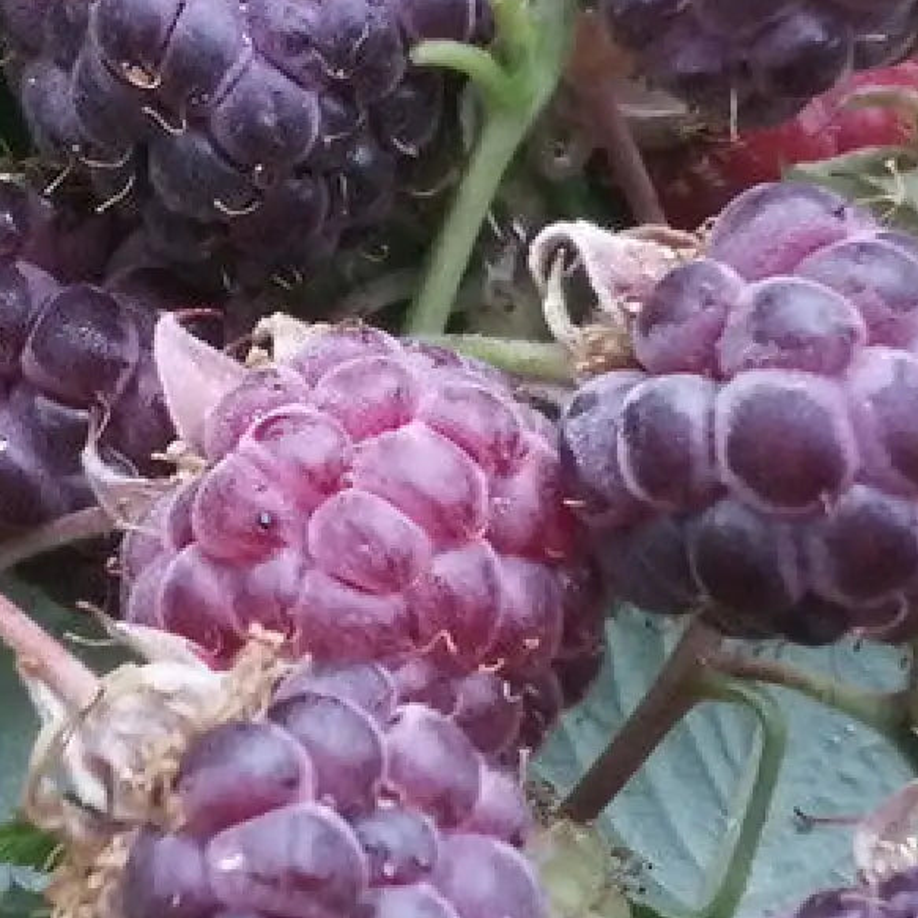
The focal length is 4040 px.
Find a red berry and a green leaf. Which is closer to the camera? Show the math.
Red berry: at (384, 531), depth ~ 14.5 cm
Green leaf: at (720, 773), depth ~ 18.5 cm
Compare the depths: 14.5 < 18.5
Closer: red berry
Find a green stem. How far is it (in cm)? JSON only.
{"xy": [506, 117], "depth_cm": 16.1}
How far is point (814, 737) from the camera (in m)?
0.185
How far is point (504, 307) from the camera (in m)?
0.170
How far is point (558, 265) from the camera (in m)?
0.158
